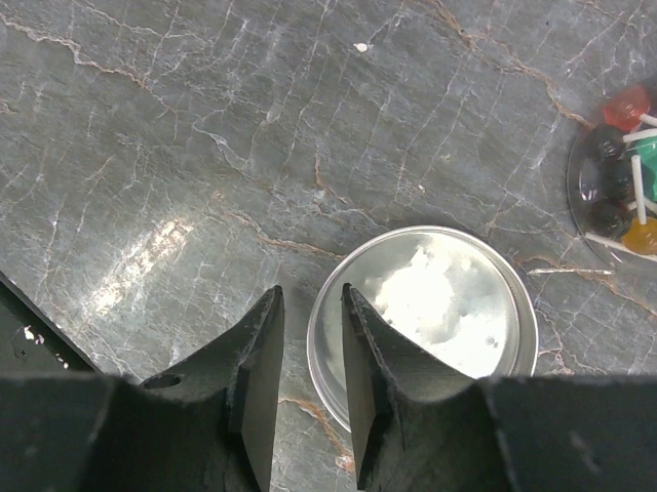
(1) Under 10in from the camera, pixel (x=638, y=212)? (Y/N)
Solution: Y.
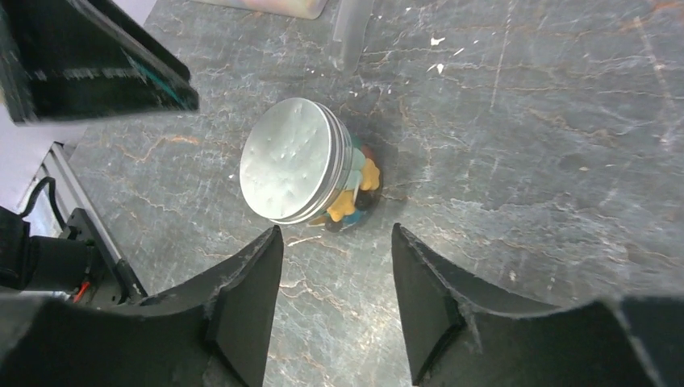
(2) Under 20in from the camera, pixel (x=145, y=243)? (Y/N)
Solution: Y.
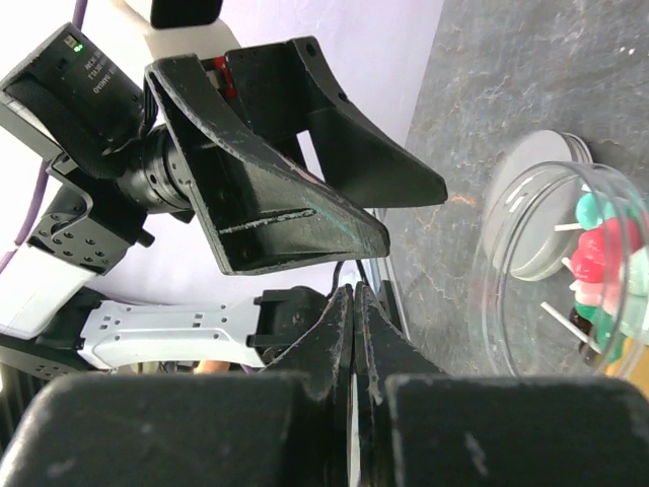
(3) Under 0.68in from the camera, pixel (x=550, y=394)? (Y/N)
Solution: N.
